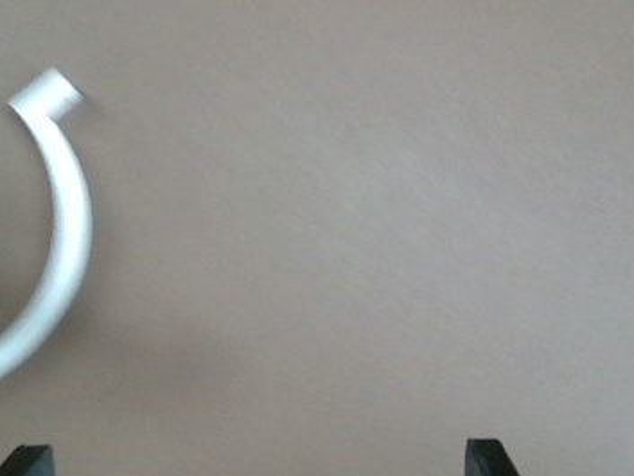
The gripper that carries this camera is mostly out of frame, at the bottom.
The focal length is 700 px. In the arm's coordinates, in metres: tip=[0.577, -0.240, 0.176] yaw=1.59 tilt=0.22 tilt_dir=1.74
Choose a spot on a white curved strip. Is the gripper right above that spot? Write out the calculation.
White curved strip: pixel (60, 243)
Spot straight below the gripper: (204, 298)
Gap right in the image: about -0.067 m
Gap up in the image: about 0.031 m
Image right, in the arm's axes = (cos(yaw), sin(yaw)) = (cos(1.59), sin(1.59)) = (-0.019, 1.000)
Image up, in the arm's axes = (-sin(yaw), cos(yaw)) = (-1.000, -0.019)
Move = gap right * image right + gap up * image up = -0.067 * (-0.019, 1.000) + 0.031 * (-1.000, -0.019) = (-0.030, -0.068) m
New position = tip + move = (0.577, -0.240) + (-0.030, -0.068) = (0.547, -0.308) m
Distance to move = sqrt((-0.030)^2 + (-0.068)^2) = 0.074 m
Lined up (within 0.02 m)? 0.074 >= 0.02, so no
